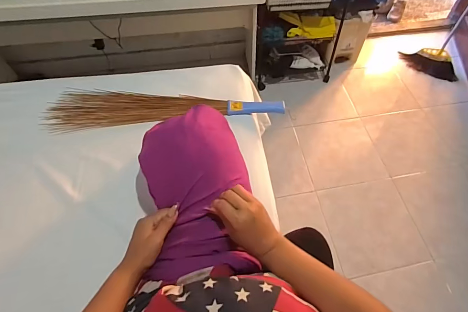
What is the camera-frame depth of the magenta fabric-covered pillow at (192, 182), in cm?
57.0
